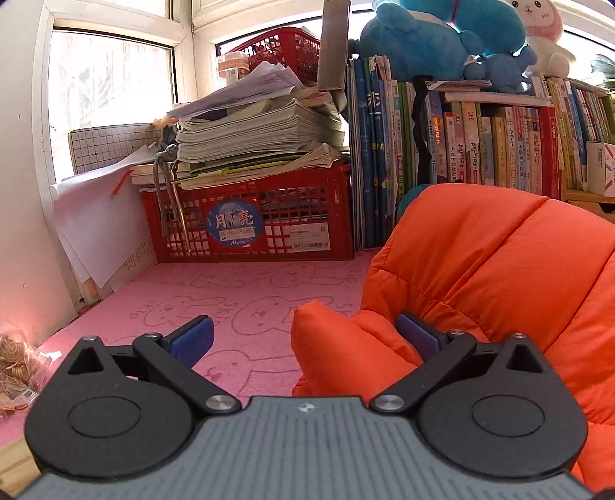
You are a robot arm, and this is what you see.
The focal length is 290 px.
I need the actual distance from the surface at (x=547, y=189) to the surface at (x=350, y=70), not the on-screen one.
Around 364 millimetres.

Estimate the distance from the camera to the surface at (x=200, y=370).
It's 213 millimetres away.

Distance of the surface at (x=200, y=370) relative to the surface at (x=538, y=125)?
565 millimetres

How far away from the viewer does the surface at (x=350, y=70) sit?
Depth: 338 millimetres.

From the camera's point of view, how much farther is the surface at (x=162, y=52) than the surface at (x=538, y=125)?
I'd say 191 millimetres.

How far away from the viewer does the surface at (x=547, y=189) sit?
338 millimetres or so.

